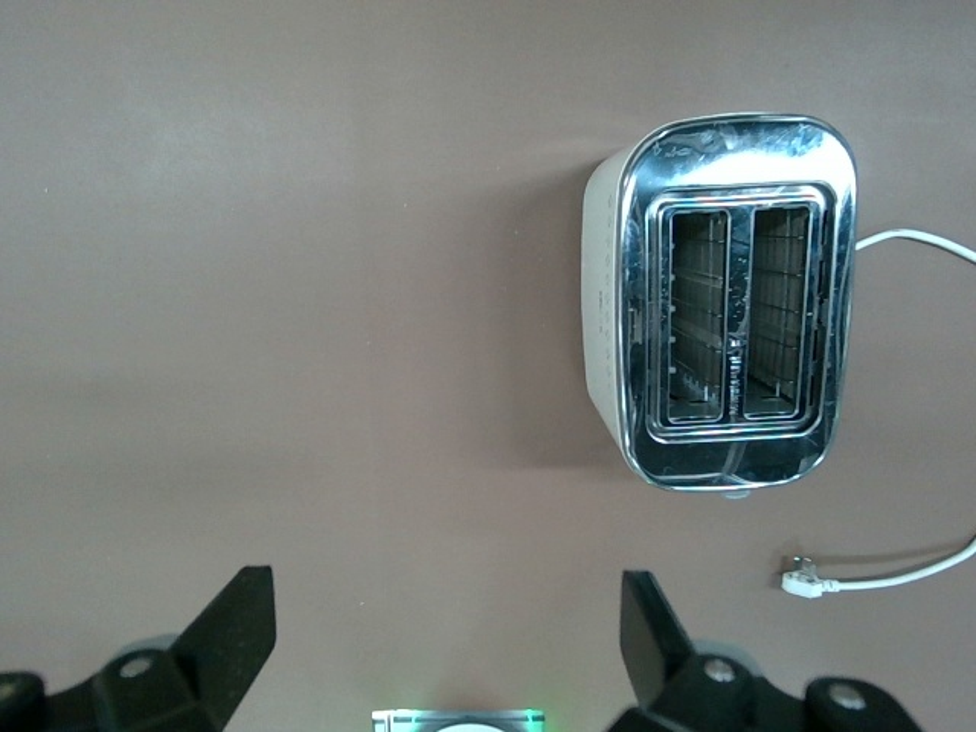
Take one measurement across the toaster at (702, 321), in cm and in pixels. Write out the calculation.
True size ≈ 24.0 cm
Endpoints: (612, 438), (843, 141)
Apparent size = √((843 − 612)² + (438 − 141)²) = 376 px
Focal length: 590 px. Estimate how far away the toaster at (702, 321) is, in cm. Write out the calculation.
Distance from the camera = focal length × true size / apparent size = 590 × 24.0 / 376 = 37.7 cm
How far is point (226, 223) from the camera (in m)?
0.54
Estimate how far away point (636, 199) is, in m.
0.37
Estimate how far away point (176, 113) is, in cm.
52.2
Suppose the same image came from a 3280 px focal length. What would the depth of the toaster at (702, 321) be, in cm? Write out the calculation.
Distance from the camera = focal length × true size / apparent size = 3280 × 24.0 / 376 = 209.4 cm
